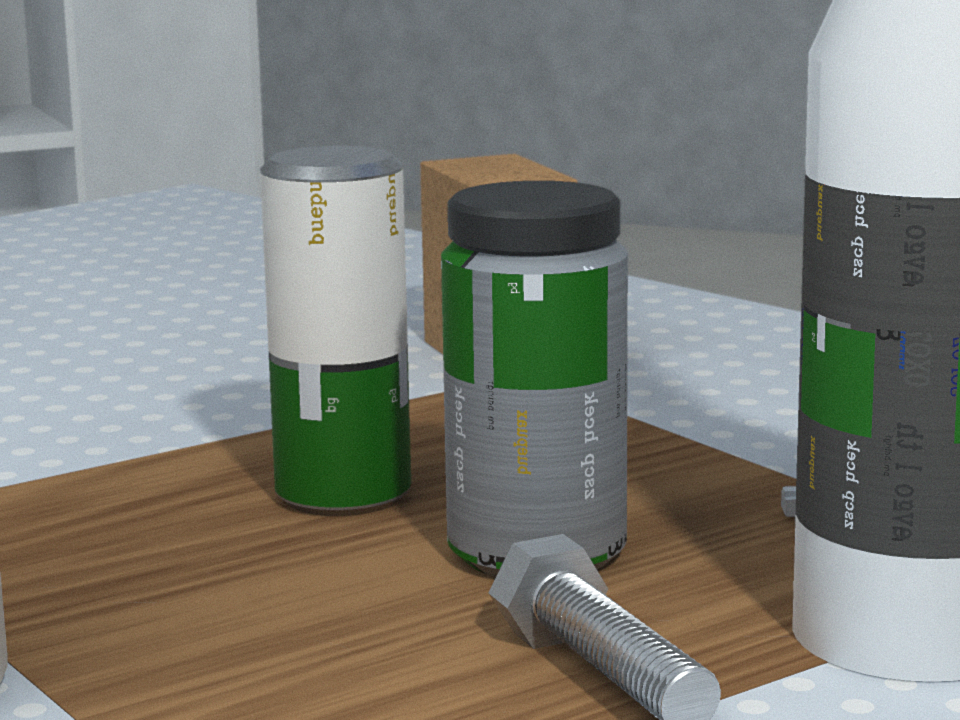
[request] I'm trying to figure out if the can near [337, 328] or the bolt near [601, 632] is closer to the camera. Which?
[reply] The bolt.
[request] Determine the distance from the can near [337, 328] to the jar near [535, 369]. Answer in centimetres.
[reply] About 10.0 cm.
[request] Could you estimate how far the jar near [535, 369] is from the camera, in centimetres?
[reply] About 67.1 cm.
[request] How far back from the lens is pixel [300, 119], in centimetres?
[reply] About 472.1 cm.
